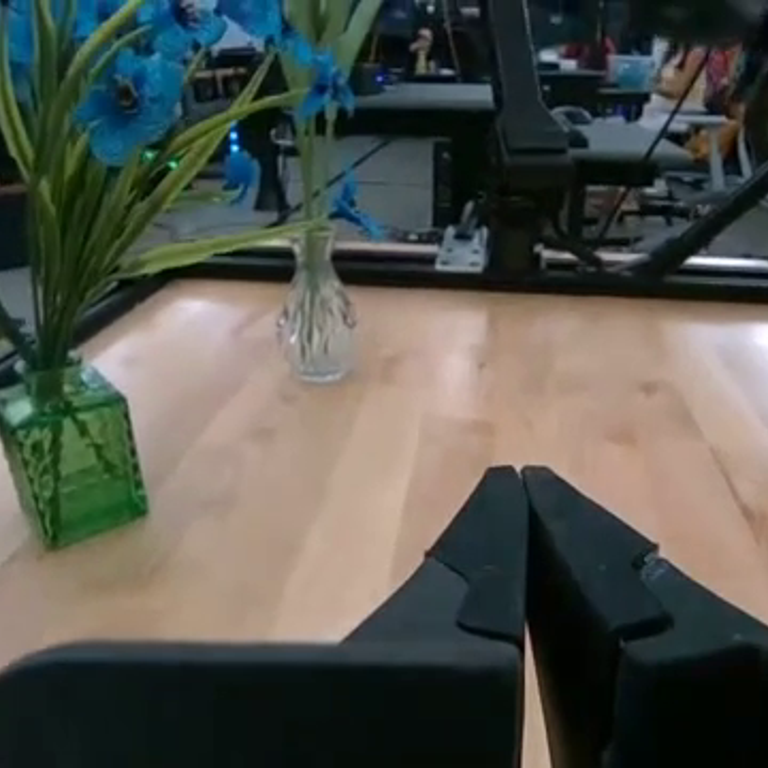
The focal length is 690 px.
What depth does the camera see the green vase at in m?
Answer: 0.348 m
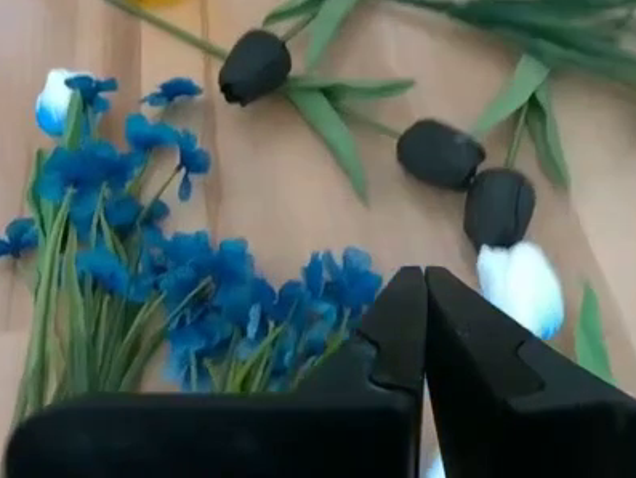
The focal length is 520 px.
What depth does the camera see the dark tulips at in m?
Answer: 0.250 m
